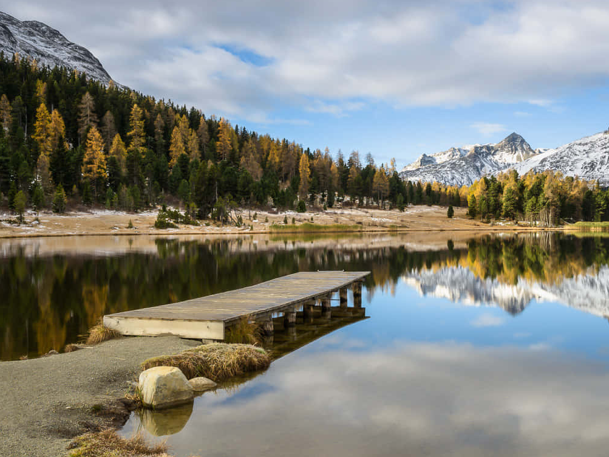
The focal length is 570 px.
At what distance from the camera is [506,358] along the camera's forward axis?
1483 cm

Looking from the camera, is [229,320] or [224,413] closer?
[224,413]

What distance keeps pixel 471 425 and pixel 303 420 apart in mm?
2979

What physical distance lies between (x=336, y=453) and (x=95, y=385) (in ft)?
17.7

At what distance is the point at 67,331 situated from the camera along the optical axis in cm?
1857

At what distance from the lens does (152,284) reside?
29735 millimetres

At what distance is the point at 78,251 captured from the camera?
5325 cm

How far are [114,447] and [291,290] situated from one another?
46.6ft

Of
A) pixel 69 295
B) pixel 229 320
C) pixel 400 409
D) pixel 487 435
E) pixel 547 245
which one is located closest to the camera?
pixel 487 435

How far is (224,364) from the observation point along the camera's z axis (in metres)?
13.2

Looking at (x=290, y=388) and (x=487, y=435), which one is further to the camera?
(x=290, y=388)

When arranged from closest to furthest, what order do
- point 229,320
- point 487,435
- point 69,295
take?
1. point 487,435
2. point 229,320
3. point 69,295

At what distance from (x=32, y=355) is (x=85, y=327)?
3.81 metres

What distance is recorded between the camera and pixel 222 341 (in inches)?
607

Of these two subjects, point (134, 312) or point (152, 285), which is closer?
point (134, 312)

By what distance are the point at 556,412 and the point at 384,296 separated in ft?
57.1

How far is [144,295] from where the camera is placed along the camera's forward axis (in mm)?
26093

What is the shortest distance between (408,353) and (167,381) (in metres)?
7.42

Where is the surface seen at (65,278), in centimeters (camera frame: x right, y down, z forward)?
(-1229, 275, 3172)

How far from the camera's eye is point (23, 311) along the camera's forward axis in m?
21.8

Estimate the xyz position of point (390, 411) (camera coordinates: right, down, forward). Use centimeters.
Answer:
(163, 348, 1052)

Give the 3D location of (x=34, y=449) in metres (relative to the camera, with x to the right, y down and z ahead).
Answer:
(-3.61, 3.01, 8.06)

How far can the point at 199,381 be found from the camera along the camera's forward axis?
1216 centimetres
